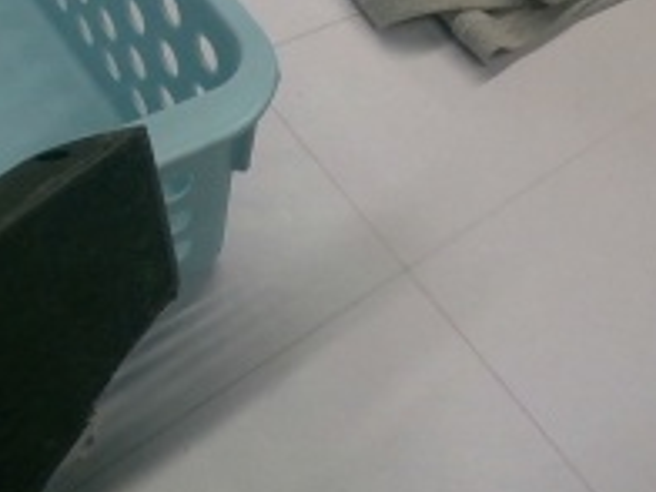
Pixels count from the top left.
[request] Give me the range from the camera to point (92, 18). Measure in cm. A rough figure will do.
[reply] 21
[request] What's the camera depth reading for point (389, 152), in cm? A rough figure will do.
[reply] 24
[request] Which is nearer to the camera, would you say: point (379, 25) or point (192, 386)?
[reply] point (192, 386)
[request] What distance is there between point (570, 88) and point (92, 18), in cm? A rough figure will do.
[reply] 16
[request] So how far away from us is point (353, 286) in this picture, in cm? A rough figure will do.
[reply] 21
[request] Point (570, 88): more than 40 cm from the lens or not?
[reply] No.
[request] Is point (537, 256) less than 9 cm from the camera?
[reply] No.
